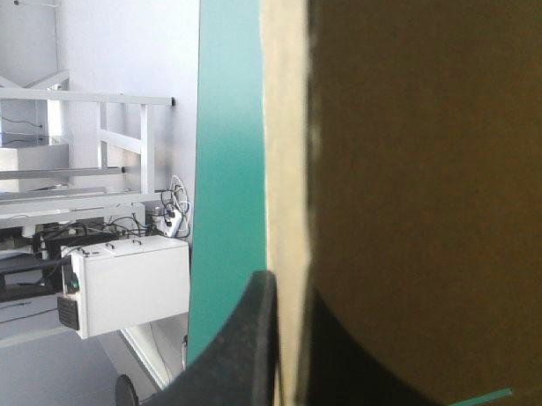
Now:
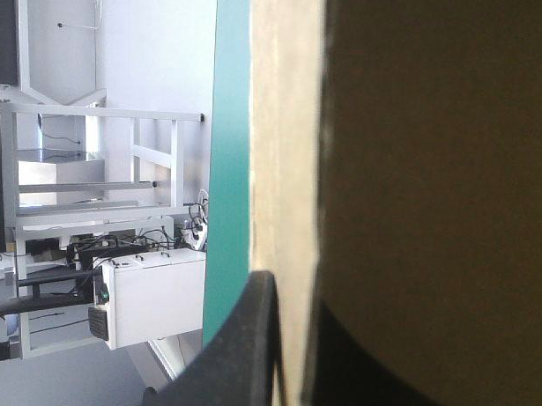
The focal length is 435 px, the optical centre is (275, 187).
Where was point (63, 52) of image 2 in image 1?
[21, 31]
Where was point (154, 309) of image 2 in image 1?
[127, 297]
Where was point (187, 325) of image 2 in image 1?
[160, 312]
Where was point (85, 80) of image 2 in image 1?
[46, 61]
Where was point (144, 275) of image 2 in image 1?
[116, 263]
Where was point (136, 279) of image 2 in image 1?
[107, 268]
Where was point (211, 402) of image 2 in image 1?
on the gripper
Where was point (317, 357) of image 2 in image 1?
on the gripper
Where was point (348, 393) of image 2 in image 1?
on the gripper
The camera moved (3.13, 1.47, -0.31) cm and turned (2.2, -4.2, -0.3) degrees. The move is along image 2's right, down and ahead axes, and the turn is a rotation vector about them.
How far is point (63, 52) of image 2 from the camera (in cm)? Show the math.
In image 1: (21, 31)
Lens distortion: small
Corrected for the turn = (21, 31) rotated by (-2.2, 4.2, 0.3) degrees = (66, 54)
Shift in x = 66 - 63 = 3 px, too small to triangulate
Estimated depth ≈ 414.9 cm
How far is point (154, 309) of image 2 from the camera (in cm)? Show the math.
In image 1: (127, 297)
Lens distortion: small
Corrected for the turn = (127, 297) rotated by (-2.2, 4.2, 0.3) degrees = (160, 312)
Shift in x = 160 - 154 = 6 px, too small to triangulate
Estimated depth ≈ 257.8 cm
